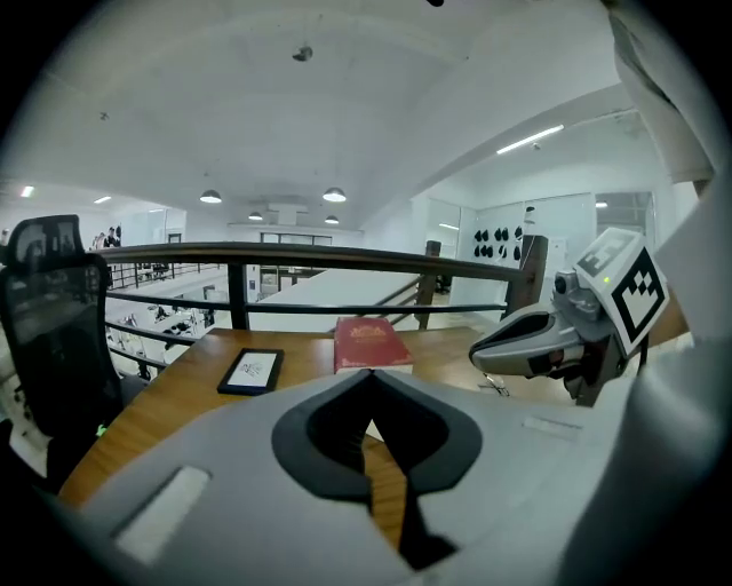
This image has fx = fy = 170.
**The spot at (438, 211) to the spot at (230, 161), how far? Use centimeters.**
About 477.7 cm

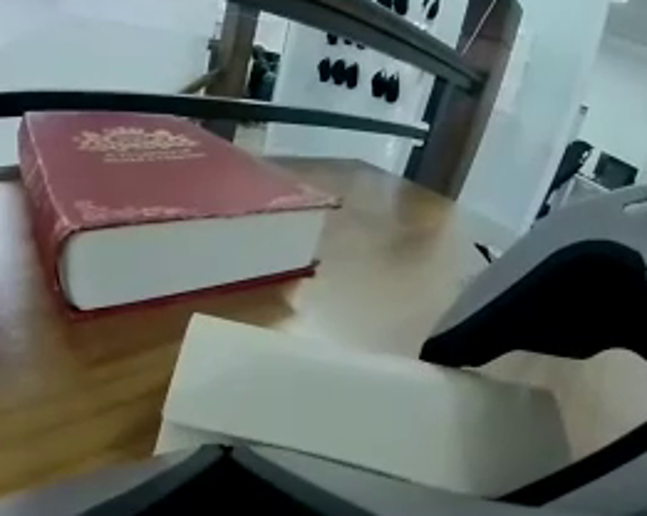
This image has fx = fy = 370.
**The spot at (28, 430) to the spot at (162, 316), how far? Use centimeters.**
About 8.6 cm

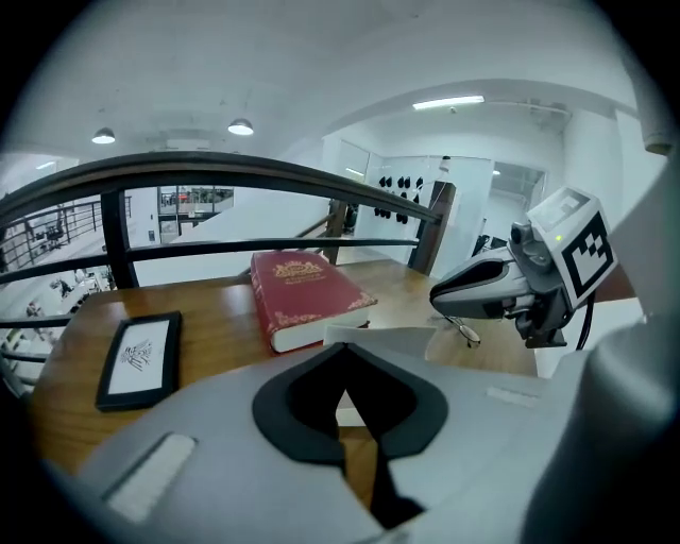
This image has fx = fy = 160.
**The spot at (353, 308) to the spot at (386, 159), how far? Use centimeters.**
About 434.1 cm

